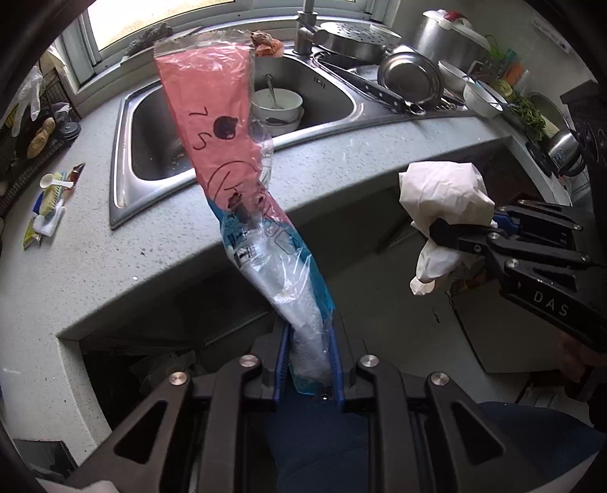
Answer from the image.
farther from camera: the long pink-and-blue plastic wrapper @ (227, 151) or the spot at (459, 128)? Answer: The spot at (459, 128).
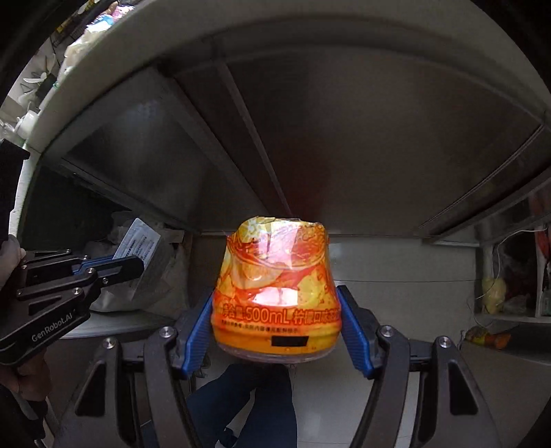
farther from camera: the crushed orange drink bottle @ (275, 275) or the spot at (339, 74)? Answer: The spot at (339, 74).
